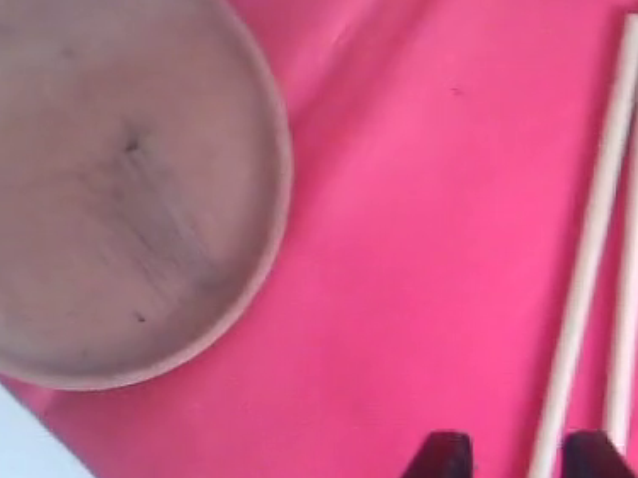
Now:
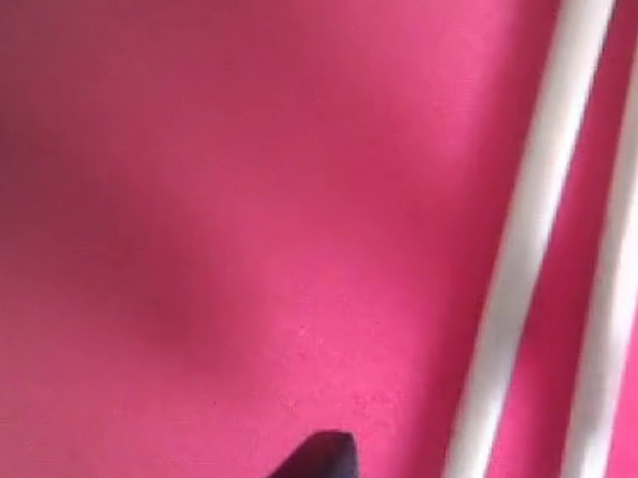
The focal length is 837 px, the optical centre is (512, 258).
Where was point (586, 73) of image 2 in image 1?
[611, 206]
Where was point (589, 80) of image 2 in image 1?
[613, 209]
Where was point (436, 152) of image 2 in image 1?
[545, 242]
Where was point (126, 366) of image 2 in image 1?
[395, 347]
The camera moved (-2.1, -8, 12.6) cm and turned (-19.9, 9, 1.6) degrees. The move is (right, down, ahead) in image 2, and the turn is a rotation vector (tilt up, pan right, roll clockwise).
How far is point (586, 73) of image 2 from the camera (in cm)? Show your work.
Same point in image 1: (611, 206)
Lens distortion: small
Corrected for the turn = (611, 206) rotated by (19.9, -9, -1.6) degrees = (475, -106)
Parallax in y = -106 - 73 = -179 px
Pixels from centre = -106 - 258 = -364 px
Depth = (focal length × move down - pixels from centre × move ahead) / parallax = (837 × (-8) - (-364) × 12.6) / (-179) = (-6696 - (-4586.4)) / (-179) = -2109.6 / (-179) = 11.8 cm
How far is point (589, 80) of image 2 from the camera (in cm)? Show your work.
Same point in image 1: (613, 209)
Lens distortion: small
Corrected for the turn = (613, 209) rotated by (19.9, -9, -1.6) degrees = (477, -102)
Parallax in y = -102 - 80 = -182 px
Pixels from centre = -102 - 258 = -360 px
Depth = (focal length × move down - pixels from centre × move ahead) / parallax = (837 × (-8) - (-360) × 12.6) / (-182) = (-6696 - (-4536)) / (-182) = -2160 / (-182) = 11.9 cm
